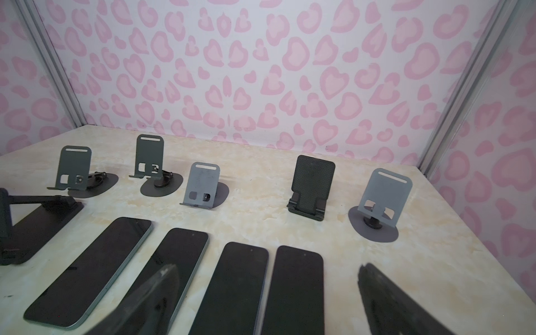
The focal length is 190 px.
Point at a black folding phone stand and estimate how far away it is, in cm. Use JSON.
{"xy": [313, 172], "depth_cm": 34.4}
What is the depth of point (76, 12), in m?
0.549
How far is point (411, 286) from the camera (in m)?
0.265
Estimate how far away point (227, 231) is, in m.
0.330
